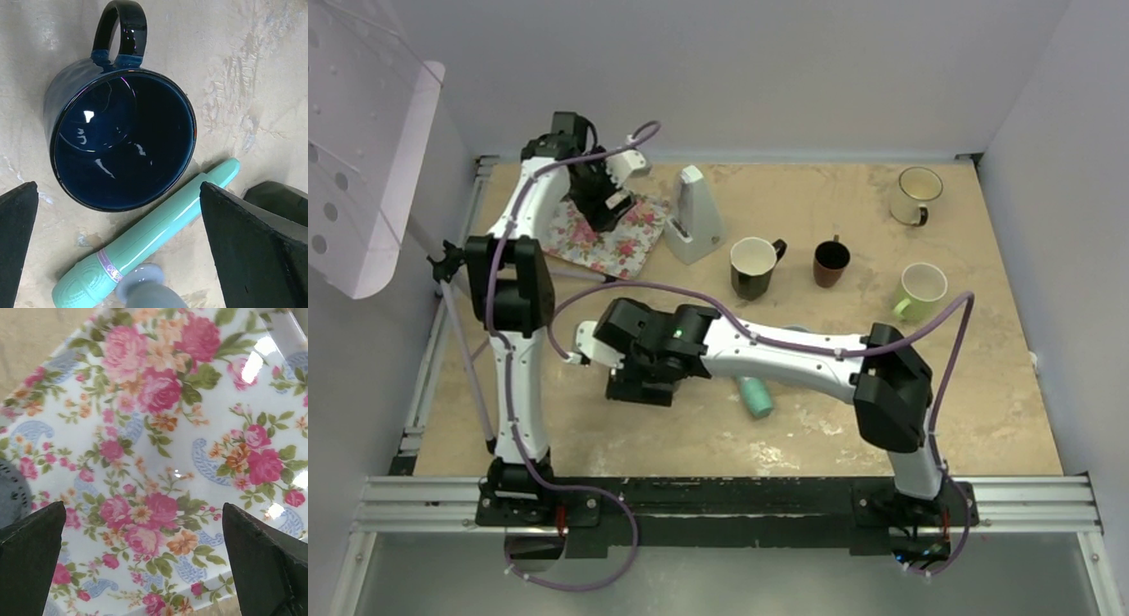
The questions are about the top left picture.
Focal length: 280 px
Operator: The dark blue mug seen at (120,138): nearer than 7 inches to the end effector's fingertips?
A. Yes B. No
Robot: A.
